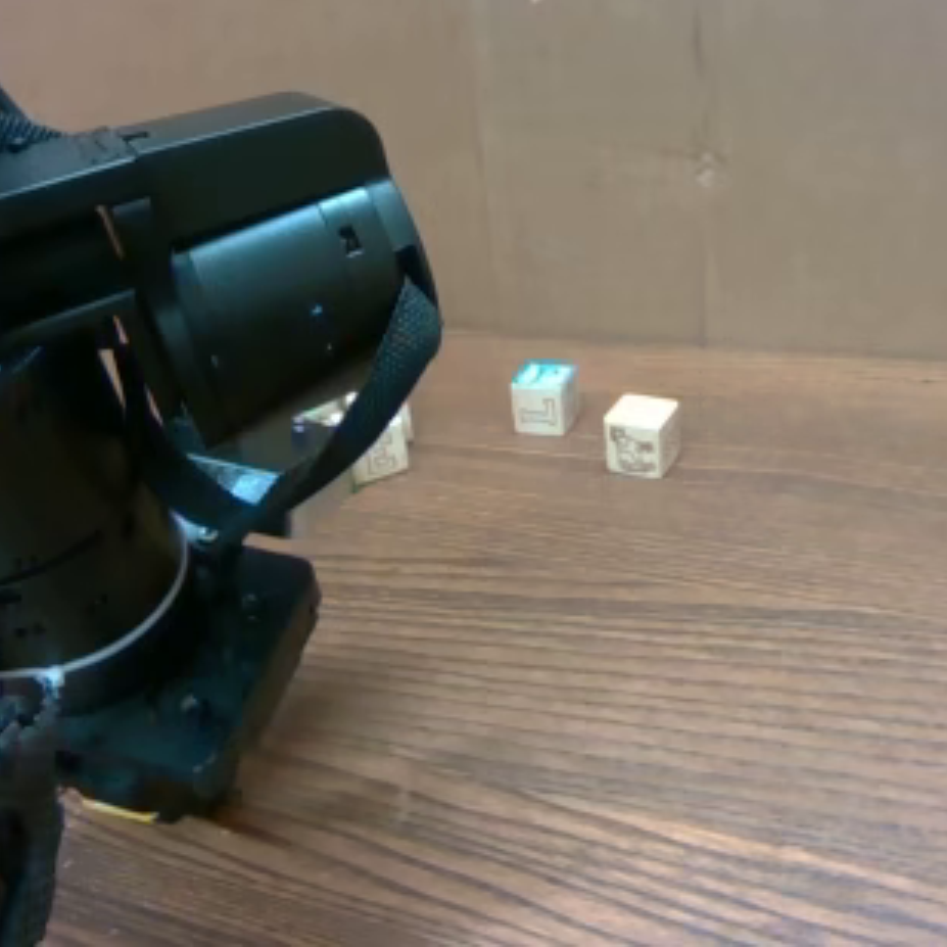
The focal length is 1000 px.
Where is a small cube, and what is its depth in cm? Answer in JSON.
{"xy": [642, 421], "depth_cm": 49.2}
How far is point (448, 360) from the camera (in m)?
0.657
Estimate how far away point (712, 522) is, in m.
0.462
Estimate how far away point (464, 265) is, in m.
0.693
